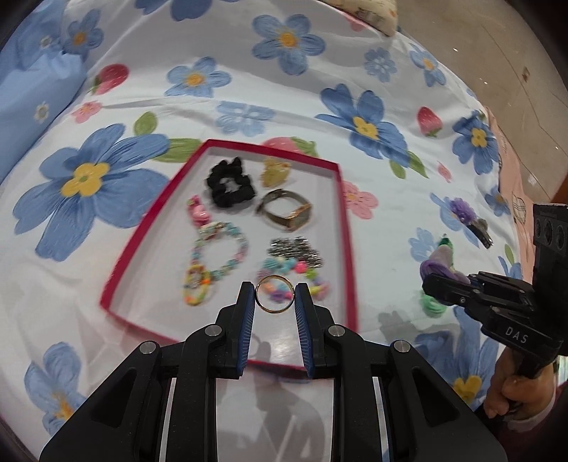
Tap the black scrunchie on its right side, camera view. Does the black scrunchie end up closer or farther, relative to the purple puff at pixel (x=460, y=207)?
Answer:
Farther
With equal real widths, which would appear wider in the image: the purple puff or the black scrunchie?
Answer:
The black scrunchie
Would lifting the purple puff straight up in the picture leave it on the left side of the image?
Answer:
No
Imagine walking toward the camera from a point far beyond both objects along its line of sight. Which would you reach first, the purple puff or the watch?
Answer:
The purple puff
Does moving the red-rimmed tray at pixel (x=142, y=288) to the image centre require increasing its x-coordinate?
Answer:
Yes
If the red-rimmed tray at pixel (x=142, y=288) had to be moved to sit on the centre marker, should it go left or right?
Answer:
Right
